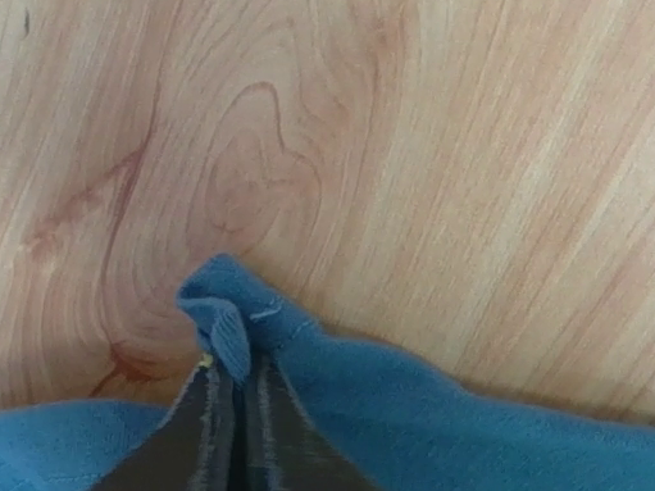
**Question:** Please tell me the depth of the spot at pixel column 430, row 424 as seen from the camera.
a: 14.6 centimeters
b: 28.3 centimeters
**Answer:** a

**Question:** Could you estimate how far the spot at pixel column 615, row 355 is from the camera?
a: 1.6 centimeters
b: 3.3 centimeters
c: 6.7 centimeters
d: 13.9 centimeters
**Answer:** d

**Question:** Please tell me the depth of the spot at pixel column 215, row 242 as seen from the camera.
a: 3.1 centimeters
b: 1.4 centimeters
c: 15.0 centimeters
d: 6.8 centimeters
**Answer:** c

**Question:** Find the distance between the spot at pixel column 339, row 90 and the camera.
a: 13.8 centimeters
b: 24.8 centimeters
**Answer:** a

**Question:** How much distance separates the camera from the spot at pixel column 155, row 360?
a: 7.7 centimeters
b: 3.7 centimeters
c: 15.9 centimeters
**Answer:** c

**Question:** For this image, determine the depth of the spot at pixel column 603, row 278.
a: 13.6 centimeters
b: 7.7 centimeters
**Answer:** a

